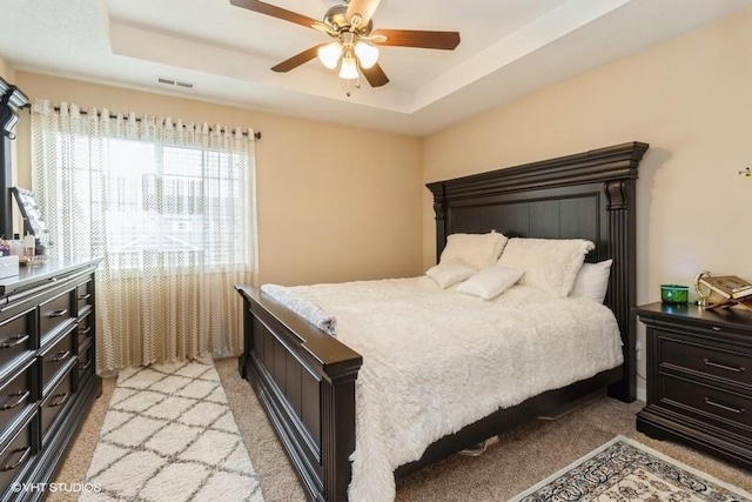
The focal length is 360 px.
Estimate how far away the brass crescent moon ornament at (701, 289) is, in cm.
212.5
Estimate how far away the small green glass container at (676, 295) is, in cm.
219.3
